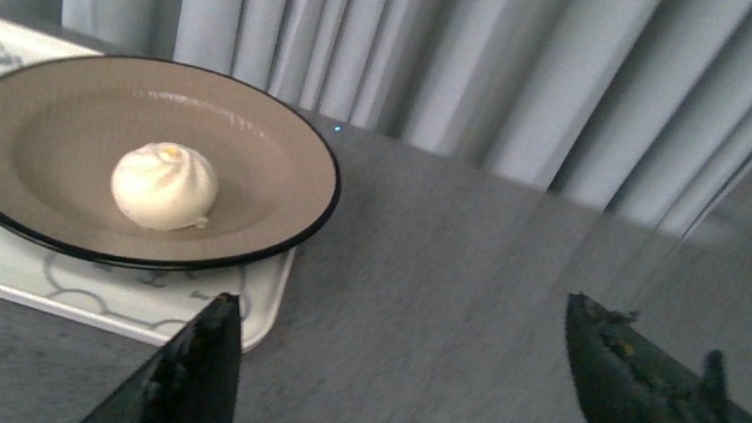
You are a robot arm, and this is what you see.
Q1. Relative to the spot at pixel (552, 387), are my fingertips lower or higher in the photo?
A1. higher

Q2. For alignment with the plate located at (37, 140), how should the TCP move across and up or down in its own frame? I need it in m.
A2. left by 0.204, then down by 0.084

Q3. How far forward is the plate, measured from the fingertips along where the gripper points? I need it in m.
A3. 0.243

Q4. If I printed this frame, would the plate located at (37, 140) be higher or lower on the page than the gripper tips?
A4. higher

